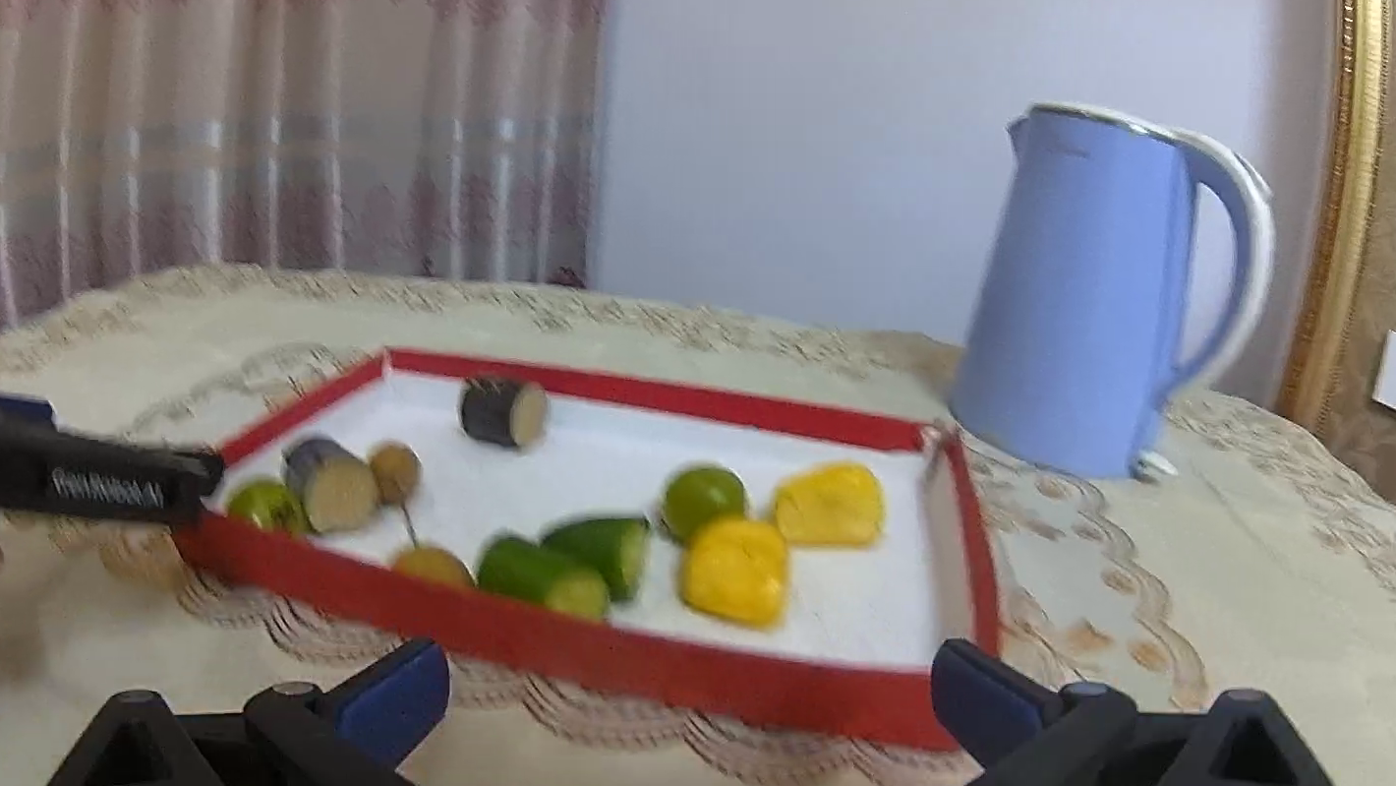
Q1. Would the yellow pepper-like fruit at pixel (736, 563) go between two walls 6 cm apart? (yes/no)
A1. yes

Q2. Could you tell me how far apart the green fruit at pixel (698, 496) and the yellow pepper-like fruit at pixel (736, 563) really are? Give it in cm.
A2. approximately 3.9 cm

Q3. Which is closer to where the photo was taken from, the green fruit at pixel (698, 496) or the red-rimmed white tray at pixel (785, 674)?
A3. the red-rimmed white tray

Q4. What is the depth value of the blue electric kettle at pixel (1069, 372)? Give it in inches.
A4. approximately 16.1 in

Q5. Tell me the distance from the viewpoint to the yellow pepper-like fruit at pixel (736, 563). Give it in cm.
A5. approximately 26.2 cm

